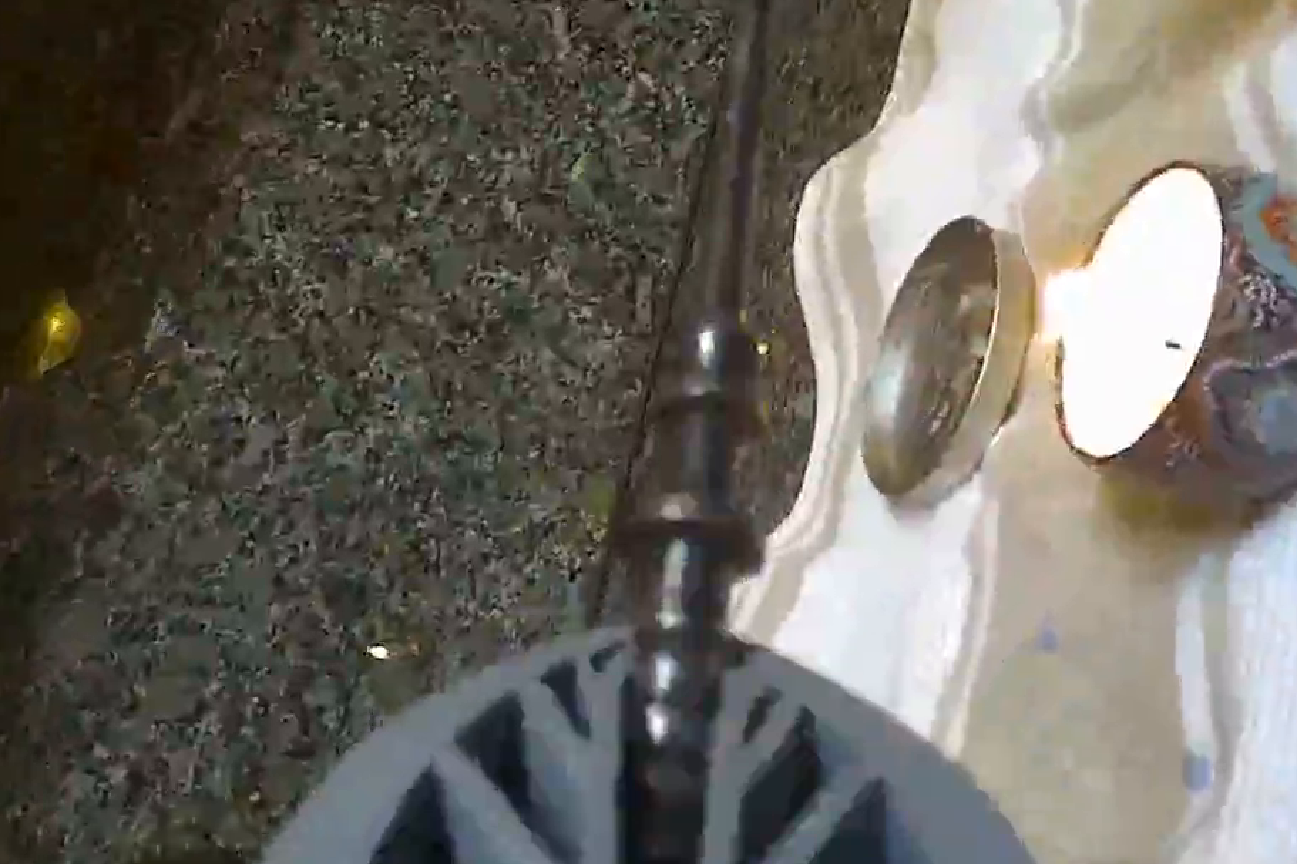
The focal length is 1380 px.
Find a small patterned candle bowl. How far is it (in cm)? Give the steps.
Position in the image: (1220, 318)
Edges: (1197, 501), (1223, 168)
Span in the image = √((1223 - 1197)² + (501 - 168)²) = 334 px
Real span ≈ 5.8 cm
Depth = focal length · real span / span in the image = 1380 · 5.8 / 334 = 24.0 cm
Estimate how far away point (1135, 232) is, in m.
0.263
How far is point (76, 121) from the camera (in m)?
0.698
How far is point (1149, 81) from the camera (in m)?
0.343
